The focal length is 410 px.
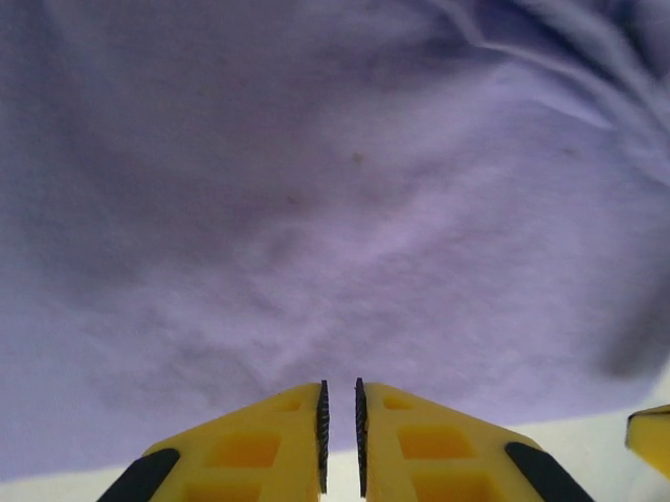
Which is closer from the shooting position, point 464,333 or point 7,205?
point 7,205

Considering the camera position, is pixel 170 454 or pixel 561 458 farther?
pixel 561 458

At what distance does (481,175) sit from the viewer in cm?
14.0

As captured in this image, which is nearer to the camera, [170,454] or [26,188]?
[170,454]

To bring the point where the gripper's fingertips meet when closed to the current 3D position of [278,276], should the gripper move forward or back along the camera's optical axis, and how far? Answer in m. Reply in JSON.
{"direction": "forward", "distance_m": 0.037}

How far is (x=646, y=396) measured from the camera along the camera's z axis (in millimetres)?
268

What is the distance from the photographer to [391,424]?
0.070 metres

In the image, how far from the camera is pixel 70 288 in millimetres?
110

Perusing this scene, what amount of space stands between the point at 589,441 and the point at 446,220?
0.231 meters

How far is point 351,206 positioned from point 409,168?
0.022m

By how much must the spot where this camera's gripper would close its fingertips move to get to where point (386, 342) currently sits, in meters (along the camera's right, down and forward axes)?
(0.019, 0.001, 0.068)

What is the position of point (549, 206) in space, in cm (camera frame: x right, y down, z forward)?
(8.2, -1.7, 15.8)

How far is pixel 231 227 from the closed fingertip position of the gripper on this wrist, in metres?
0.057

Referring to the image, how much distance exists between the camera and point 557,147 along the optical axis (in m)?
0.146

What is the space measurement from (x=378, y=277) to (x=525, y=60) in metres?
0.083

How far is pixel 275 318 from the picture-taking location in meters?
0.138

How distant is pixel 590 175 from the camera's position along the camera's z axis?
15.8 centimetres

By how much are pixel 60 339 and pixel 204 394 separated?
4.9 cm

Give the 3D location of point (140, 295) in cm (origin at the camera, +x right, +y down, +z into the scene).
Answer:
(-5.6, 1.3, 11.8)

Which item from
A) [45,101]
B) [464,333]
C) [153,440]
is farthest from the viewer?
[464,333]

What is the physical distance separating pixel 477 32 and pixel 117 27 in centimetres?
9.3

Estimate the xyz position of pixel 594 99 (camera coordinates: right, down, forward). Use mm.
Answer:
(90, -52, 142)

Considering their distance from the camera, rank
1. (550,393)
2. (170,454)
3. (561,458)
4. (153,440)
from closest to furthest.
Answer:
1. (170,454)
2. (153,440)
3. (550,393)
4. (561,458)

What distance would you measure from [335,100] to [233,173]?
3.4 cm

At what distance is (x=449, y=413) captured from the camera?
7.4cm

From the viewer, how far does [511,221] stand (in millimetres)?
154

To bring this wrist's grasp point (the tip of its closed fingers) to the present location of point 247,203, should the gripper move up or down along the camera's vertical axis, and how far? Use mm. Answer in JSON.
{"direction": "up", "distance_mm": 48}
